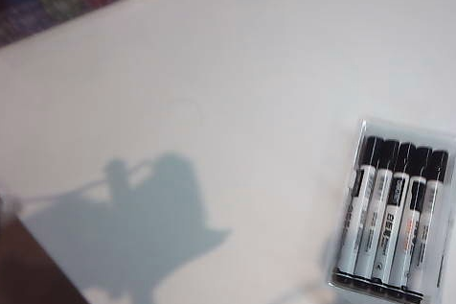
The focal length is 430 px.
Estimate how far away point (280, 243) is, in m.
0.418
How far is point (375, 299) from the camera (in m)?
0.394
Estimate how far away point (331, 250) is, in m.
0.411
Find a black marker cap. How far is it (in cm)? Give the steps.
Location: (438, 163)
Endpoints: (433, 179), (438, 151)
Apparent span = sqrt((438 - 433)^2 + (179 - 151)^2) = 28 px
Real span ≈ 2.7 cm
Distance = focal length * real span / apparent span = 430 * 2.7 / 28 = 41.5 cm
